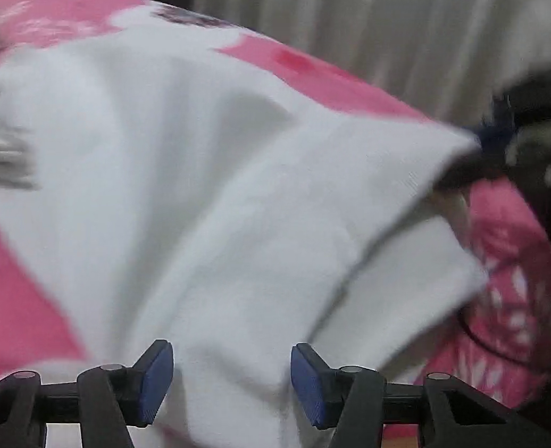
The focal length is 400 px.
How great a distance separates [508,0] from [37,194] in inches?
43.33

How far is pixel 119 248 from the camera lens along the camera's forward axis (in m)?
0.179

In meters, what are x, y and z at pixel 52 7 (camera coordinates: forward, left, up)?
(0.491, 0.338, 0.359)

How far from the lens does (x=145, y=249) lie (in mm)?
183

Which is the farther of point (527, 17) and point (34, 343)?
point (527, 17)

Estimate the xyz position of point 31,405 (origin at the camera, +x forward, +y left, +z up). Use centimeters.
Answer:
(6.8, 5.3, -3.9)

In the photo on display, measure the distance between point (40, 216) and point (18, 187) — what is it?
33mm

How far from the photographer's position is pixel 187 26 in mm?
455

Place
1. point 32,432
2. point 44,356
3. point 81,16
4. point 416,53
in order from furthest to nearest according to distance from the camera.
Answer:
point 416,53 → point 81,16 → point 44,356 → point 32,432

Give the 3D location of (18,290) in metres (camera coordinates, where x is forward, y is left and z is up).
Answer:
(0.179, 0.138, -0.033)

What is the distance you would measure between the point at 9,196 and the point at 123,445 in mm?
208

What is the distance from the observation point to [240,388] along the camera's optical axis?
0.143 meters

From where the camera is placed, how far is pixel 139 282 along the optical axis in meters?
0.176

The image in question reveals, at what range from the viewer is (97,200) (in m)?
0.195

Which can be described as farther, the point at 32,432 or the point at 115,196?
the point at 115,196

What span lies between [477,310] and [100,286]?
0.707 ft

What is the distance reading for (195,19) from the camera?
18.99 inches

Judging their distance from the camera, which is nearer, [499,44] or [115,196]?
[115,196]

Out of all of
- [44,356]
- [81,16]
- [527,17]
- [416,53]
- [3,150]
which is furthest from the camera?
[416,53]

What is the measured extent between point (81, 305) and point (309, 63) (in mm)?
369

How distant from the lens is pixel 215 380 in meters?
0.143

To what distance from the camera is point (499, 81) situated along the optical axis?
93.6cm

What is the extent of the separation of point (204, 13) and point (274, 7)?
33.7 cm
